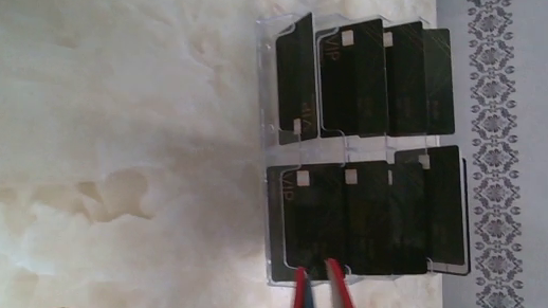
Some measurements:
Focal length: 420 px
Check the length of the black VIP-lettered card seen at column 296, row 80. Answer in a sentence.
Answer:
The longest visible dimension of the black VIP-lettered card seen at column 296, row 80 is 8.1 cm.
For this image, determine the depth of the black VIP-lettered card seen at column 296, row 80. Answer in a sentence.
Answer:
The black VIP-lettered card seen at column 296, row 80 lies at roughly 29.5 cm from the camera.
